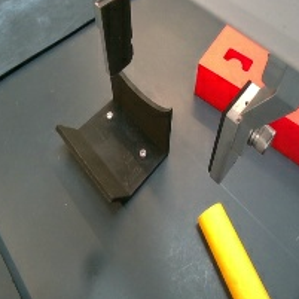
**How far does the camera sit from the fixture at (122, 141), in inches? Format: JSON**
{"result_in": 13.6}

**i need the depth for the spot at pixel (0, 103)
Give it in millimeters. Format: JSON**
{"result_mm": 390}

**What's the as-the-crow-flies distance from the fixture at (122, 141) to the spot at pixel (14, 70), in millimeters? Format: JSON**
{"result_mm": 243}

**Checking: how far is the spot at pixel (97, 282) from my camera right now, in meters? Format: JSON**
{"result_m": 0.267}

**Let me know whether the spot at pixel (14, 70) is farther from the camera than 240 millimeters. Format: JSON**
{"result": true}

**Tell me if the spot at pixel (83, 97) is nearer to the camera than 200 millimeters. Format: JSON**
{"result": false}

